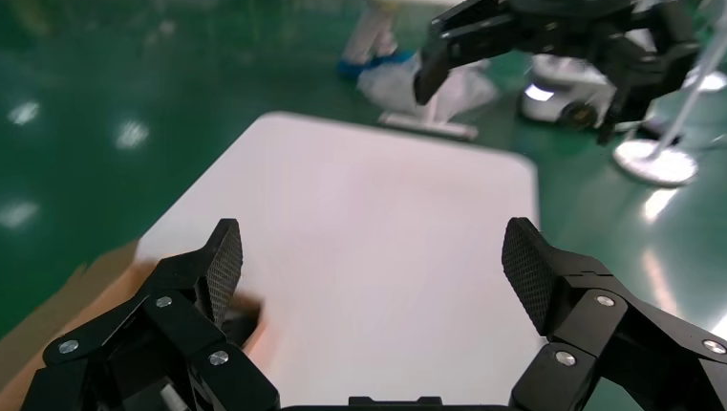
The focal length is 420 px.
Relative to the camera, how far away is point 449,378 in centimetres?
46.3

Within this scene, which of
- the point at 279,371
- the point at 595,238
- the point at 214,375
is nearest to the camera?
the point at 214,375

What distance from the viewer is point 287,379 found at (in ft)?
1.481

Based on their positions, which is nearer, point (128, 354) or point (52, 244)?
point (128, 354)

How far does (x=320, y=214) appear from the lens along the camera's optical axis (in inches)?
25.24

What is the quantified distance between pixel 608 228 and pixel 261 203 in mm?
550

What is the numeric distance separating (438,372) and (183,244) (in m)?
0.383

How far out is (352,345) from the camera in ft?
1.592

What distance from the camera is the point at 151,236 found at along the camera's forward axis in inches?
23.28

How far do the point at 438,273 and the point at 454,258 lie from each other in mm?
40

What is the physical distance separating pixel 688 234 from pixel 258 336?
0.671m

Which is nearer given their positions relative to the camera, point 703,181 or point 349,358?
point 349,358

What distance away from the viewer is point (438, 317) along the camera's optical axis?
51.6 cm

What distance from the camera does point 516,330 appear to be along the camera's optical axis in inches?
20.21

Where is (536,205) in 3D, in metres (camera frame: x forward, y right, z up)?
(0.684, 0.280, -0.001)

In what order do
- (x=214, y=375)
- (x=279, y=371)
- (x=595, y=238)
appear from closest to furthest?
(x=214, y=375)
(x=279, y=371)
(x=595, y=238)

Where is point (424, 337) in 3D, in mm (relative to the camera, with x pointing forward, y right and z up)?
(497, 72, -158)

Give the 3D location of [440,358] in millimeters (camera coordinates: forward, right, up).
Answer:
(480, 89, -176)

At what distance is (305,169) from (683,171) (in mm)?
677

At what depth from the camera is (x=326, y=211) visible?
646 mm

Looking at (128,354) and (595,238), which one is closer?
(128,354)

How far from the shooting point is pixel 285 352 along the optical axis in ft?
1.561

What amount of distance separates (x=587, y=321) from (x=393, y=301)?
1.459 ft
